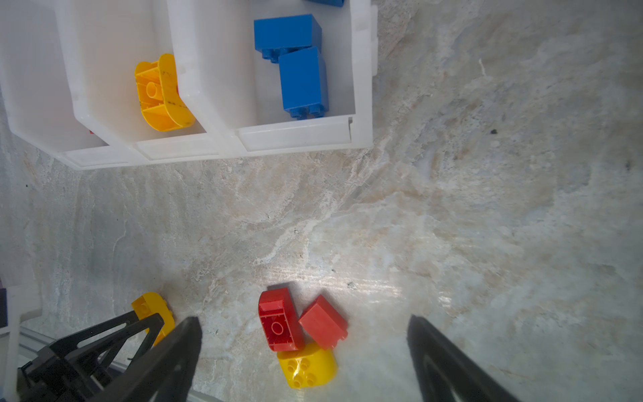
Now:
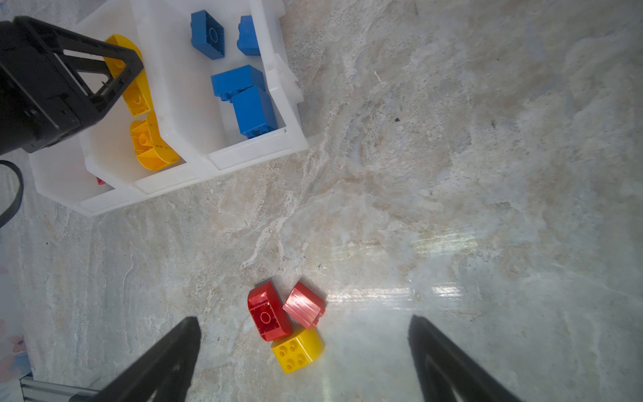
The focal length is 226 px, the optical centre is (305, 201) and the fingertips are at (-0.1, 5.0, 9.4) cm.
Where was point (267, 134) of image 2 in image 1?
[323, 119]
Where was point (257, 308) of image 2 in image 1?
[269, 317]
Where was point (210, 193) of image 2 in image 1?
[228, 171]
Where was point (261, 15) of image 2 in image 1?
out of view
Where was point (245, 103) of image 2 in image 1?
[296, 68]
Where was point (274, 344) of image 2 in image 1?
[282, 356]
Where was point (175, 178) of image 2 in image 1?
[189, 147]
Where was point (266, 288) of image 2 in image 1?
[283, 296]
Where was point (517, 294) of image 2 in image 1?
[587, 370]
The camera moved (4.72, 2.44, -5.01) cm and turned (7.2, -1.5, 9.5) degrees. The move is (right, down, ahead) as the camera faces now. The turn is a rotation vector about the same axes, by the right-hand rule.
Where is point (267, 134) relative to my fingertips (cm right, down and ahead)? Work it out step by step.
Match in image 1: (323, 119)
Lens distortion: small
With the camera's turn undone = (323, 119) rotated by (-7.2, 1.5, -9.5) degrees = (317, 147)
Disparity in x = 317 - 267 = 50 px
Pixels from centre = 317 - 305 = 12 px
Depth = (focal length * move right - pixels from centre * move ahead) / disparity = (226 * 4.72 - 12 * (-5.01)) / 50 = (1066.72 - (-60.12)) / 50 = 1126.84 / 50 = 22.5 cm
Right of the camera ~ -3.9 cm
Down from the camera ~ -6.3 cm
From the fingertips = (right, down, depth) - fingertips = (-3.9, -6.3, 22.5) - (-0.1, 5.0, 9.4) = (-3.8, -11.3, 13.1) cm
Would closing now pinch that exact spot? no
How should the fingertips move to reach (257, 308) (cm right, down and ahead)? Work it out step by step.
Match in image 1: (269, 317)
Lens distortion: small
With the camera's turn undone = (269, 317) rotated by (-7.2, 1.5, -9.5) degrees = (296, 359)
Disparity in y = 359 - 308 = 51 px
Pixels from centre = 359 - 201 = 158 px
Depth = (focal length * move down - pixels from centre * move ahead) / disparity = (226 * 2.44 - 158 * (-5.01)) / 51 = (551.44 - (-791.58)) / 51 = 1343.02 / 51 = 26.3 cm
Right of the camera ~ -5.6 cm
Down from the camera ~ 11.7 cm
From the fingertips = (right, down, depth) - fingertips = (-5.6, 11.7, 26.3) - (-0.1, 5.0, 9.4) = (-5.5, 6.7, 16.9) cm
Would closing now pinch that exact spot? no
